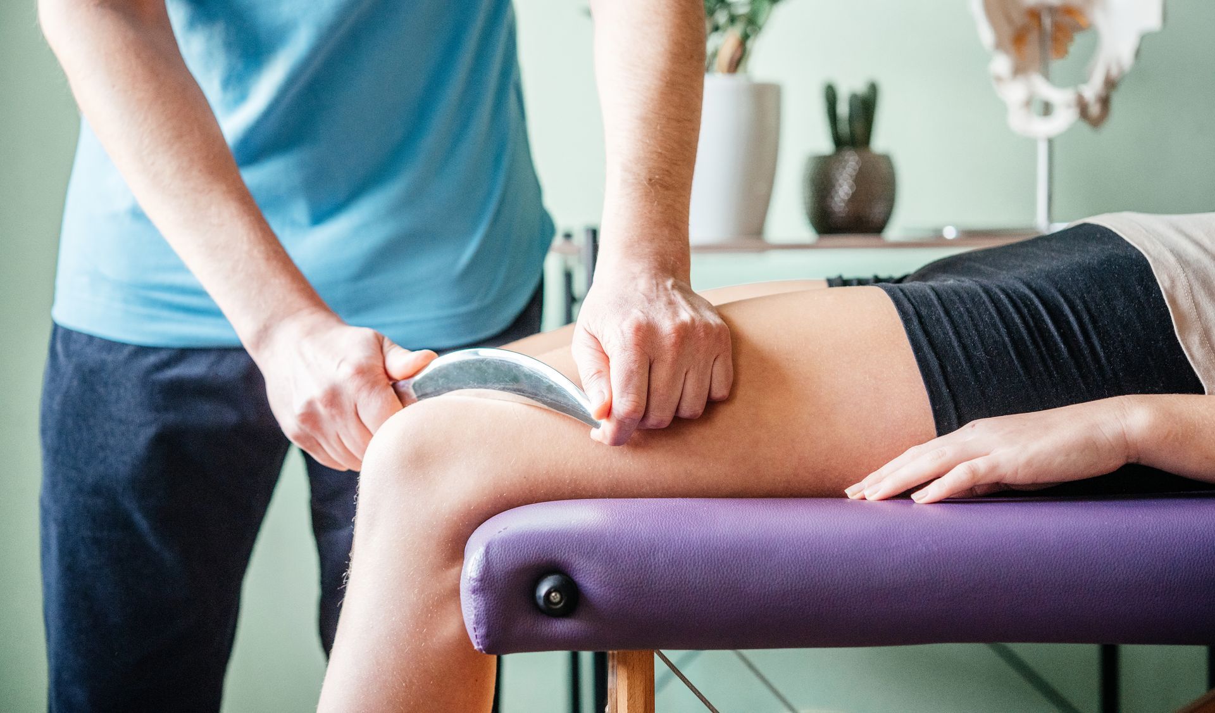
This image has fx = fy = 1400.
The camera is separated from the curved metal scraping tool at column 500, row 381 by 3ft.
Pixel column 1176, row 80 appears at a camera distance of 6ft.
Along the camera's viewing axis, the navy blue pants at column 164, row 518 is 4ft out.
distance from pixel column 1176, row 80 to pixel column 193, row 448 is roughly 4ft
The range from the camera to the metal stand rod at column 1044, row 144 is 6ft.
